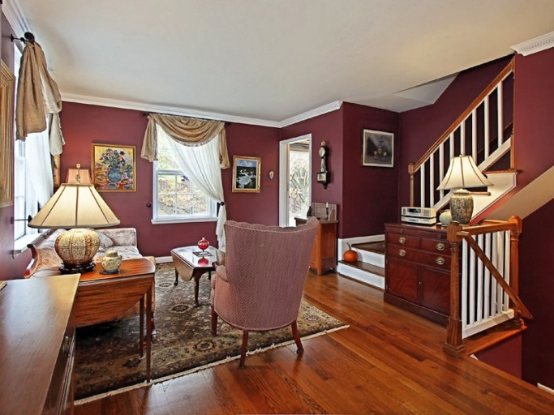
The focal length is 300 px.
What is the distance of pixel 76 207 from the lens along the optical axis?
1.71 meters

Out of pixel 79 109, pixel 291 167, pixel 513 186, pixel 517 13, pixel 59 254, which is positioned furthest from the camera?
pixel 291 167

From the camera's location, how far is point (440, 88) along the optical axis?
4397 mm

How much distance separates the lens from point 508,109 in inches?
146

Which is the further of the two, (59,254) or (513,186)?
(513,186)

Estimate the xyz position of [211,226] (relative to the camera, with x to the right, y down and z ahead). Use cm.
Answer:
(-115, 33, 513)

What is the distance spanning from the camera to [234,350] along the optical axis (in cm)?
219

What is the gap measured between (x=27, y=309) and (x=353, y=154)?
13.7ft

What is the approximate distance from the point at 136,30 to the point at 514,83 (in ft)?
11.0

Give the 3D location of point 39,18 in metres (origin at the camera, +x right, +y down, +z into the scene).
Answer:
(-1.82, -1.44, 2.19)

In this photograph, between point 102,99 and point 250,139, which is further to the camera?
point 250,139

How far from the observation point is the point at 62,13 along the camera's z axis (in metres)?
2.14

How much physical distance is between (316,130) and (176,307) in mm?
3380

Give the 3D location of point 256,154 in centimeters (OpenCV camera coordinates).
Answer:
(-38, -98, 547)

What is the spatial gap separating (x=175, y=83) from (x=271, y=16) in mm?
1774

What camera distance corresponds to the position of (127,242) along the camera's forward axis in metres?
4.08

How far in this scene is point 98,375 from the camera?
1.85 m

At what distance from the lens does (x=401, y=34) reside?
8.26 feet

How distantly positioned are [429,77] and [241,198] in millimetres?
3330

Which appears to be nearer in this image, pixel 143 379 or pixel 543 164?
pixel 143 379

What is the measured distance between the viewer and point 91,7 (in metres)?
2.08

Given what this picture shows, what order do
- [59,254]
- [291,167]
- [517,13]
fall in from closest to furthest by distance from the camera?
[59,254] < [517,13] < [291,167]

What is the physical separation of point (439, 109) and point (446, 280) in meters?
2.89
